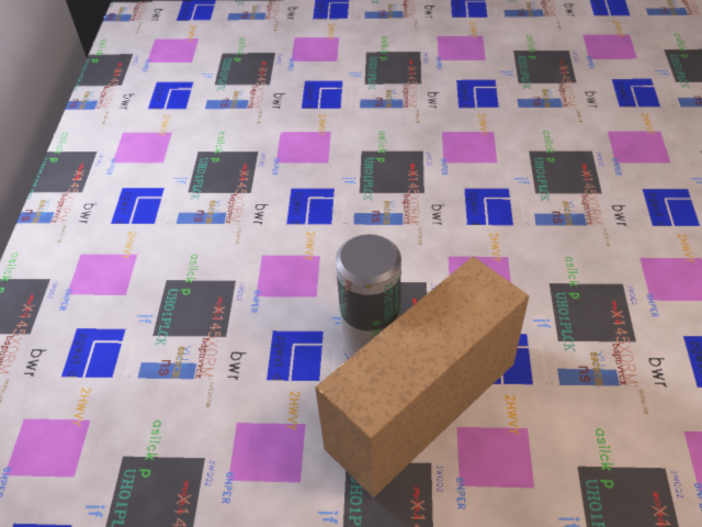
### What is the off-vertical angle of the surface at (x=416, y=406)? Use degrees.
1 deg

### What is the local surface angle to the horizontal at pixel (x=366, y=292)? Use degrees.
90 deg

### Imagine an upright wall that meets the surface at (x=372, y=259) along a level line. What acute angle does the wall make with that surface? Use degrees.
90 deg

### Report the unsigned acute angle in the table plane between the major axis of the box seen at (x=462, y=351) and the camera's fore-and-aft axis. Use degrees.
49 deg

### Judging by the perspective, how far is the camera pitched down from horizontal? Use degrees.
51 deg

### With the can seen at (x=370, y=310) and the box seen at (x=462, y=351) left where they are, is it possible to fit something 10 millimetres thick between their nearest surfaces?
yes

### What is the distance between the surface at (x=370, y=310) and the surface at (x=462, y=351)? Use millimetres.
85 millimetres

